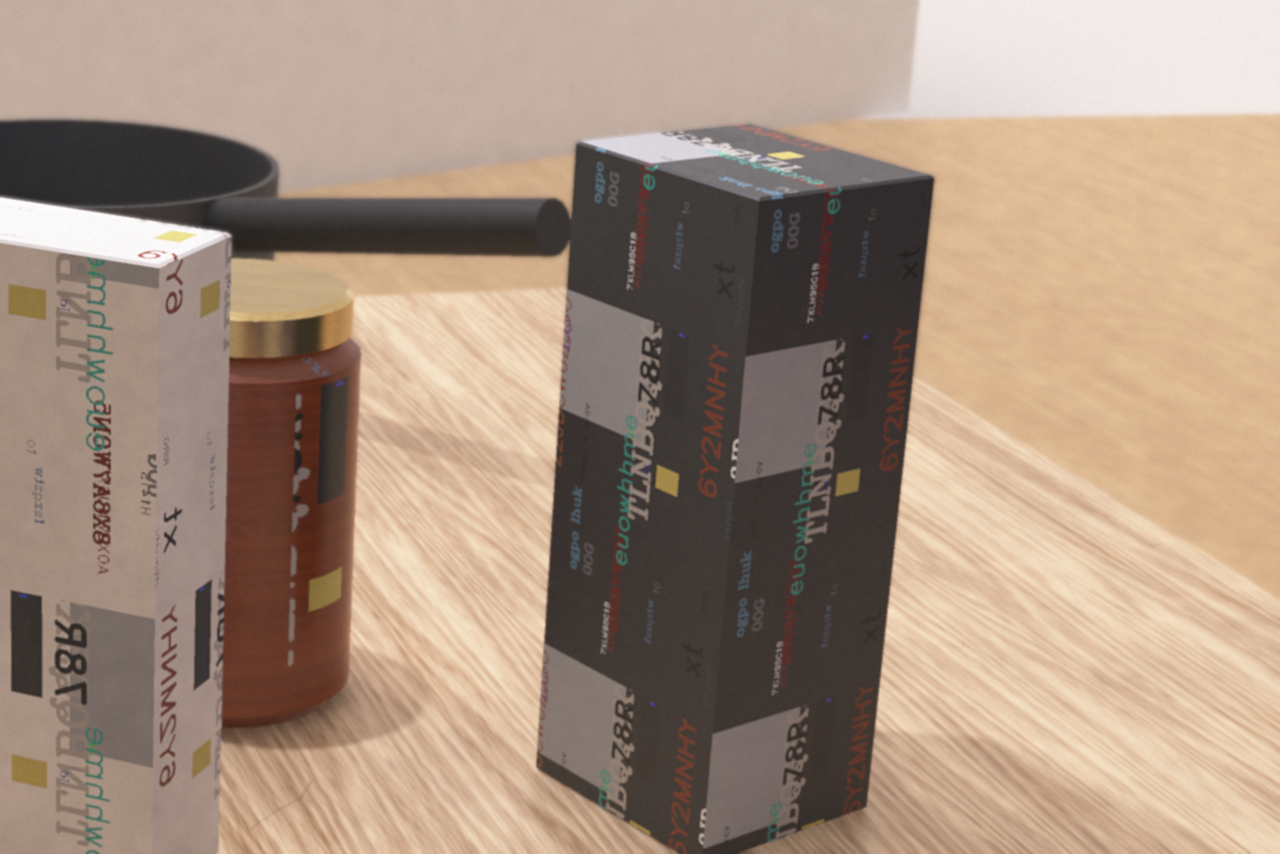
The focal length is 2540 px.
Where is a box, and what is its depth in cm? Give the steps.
Position in the image: (728, 478)
Edges: (554, 478), (899, 500)
Size in pixels = sqrt((899 - 554)^2 + (500 - 478)^2) = 346 px
Real size ≈ 9.9 cm
Distance = focal length * real size / size in pixels = 2540 * 9.9 / 346 = 72.7 cm
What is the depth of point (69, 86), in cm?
448.5
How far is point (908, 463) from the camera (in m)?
1.063
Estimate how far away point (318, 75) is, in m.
4.864
